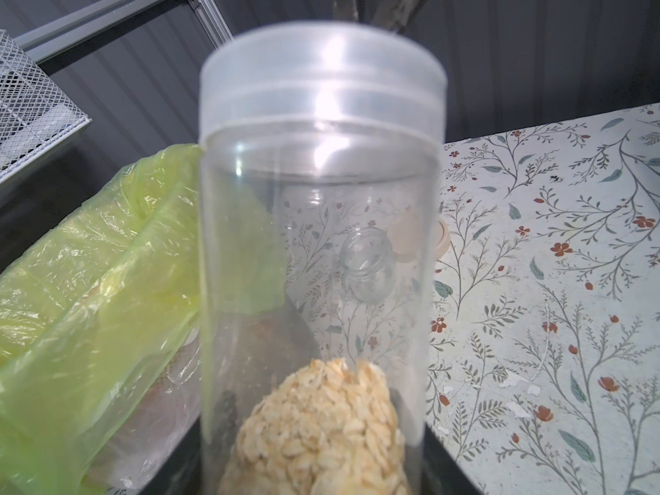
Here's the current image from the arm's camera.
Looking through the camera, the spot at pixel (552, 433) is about 25.4cm away.
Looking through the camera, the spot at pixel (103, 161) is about 45.1cm away.
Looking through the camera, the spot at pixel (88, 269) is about 29.1cm away.
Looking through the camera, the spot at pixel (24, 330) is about 24.2cm away.
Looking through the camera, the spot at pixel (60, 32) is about 38.4cm away.
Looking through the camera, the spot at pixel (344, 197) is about 5.6cm away.
